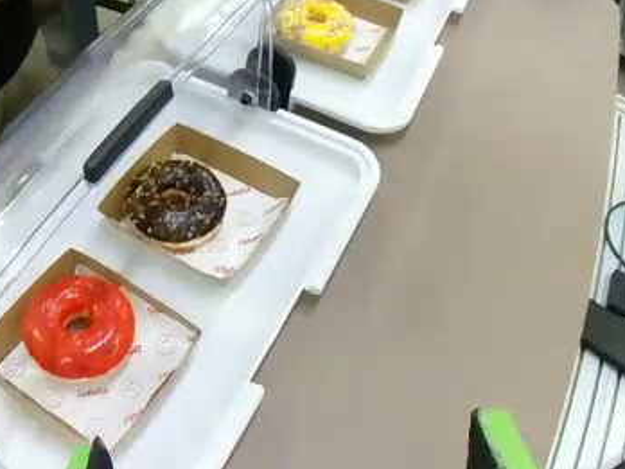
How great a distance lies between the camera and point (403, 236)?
0.627 metres

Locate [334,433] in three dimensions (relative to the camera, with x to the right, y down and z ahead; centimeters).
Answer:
(2.0, 16.0, 50.7)

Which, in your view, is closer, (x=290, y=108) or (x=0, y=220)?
(x=0, y=220)

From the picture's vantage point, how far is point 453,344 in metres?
0.571

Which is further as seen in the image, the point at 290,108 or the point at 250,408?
the point at 290,108

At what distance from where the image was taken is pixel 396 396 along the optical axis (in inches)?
21.02

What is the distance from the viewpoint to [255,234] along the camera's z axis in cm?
59.3

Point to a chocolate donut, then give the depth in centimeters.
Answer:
(175, 200), 57.5 centimeters

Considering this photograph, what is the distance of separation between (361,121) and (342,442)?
0.330 m

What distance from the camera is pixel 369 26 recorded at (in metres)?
0.798

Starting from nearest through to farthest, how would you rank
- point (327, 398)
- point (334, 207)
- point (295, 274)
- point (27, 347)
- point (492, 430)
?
point (492, 430) < point (27, 347) < point (327, 398) < point (295, 274) < point (334, 207)

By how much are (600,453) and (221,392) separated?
1.543 ft

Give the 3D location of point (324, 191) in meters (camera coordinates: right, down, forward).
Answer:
(0.012, -0.042, 0.630)

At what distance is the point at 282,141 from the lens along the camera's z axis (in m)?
0.652

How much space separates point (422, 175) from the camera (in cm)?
67.6

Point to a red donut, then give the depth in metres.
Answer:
[78, 326], 0.494 metres

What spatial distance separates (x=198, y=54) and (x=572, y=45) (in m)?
0.630

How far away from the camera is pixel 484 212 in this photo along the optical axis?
66.0 centimetres

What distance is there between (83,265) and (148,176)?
10.6 centimetres
